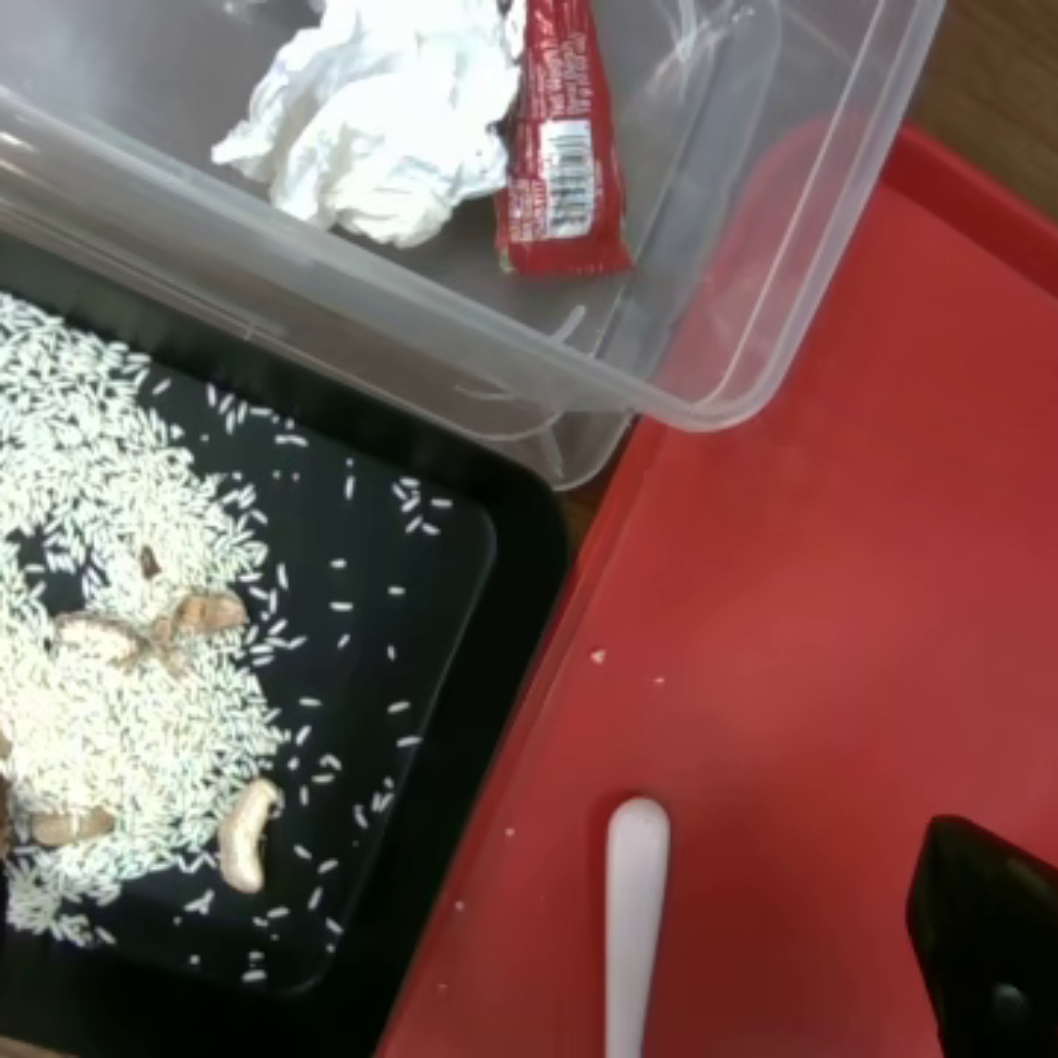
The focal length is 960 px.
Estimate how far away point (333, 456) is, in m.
0.290
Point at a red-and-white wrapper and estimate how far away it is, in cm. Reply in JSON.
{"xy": [562, 195], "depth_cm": 27.9}
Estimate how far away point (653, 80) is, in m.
0.310
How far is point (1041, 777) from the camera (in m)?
0.361
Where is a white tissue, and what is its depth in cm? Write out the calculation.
Location: (368, 136)
Edge pixels: (239, 123), (495, 123)
Span in pixels = 495 - 239 = 256 px
True span ≈ 6.9 cm
Depth = focal length · true span / span in pixels = 960 · 6.9 / 256 = 25.9 cm
